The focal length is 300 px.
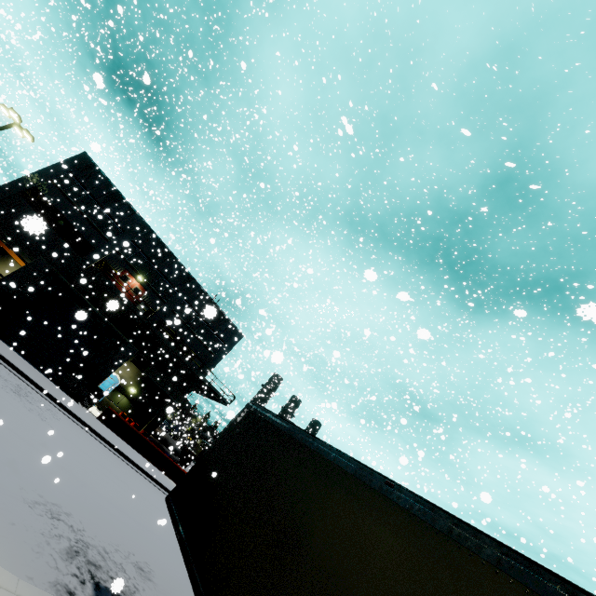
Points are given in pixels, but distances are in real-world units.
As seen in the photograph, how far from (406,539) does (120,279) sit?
32.8 m

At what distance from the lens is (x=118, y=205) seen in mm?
30484

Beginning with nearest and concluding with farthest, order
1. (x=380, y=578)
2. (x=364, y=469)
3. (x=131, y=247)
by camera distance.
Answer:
(x=380, y=578), (x=364, y=469), (x=131, y=247)

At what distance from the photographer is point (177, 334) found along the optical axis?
3212 centimetres

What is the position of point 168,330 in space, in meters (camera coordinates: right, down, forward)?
(-13.92, 3.44, 31.92)

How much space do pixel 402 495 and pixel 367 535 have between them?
65cm

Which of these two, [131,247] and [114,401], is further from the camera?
[131,247]

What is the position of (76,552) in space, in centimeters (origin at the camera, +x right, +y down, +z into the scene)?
(-477, 549, 642)

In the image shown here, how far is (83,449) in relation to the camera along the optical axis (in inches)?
526

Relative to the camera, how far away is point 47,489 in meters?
7.77

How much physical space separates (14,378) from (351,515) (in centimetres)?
1808

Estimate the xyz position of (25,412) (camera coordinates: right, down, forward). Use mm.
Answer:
(-10647, 4459, 11648)

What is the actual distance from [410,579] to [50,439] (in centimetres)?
1347

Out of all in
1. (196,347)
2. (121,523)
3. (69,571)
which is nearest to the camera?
(69,571)

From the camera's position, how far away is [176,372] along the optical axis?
31.9m

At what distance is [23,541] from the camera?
5465 mm

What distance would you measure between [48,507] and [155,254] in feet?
93.0

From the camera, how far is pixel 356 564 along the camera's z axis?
354 centimetres

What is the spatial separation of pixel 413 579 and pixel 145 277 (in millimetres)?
33452

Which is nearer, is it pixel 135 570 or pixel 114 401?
pixel 135 570

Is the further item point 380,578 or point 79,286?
point 79,286

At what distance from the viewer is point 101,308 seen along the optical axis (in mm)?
28594

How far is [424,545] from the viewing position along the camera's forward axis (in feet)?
10.8
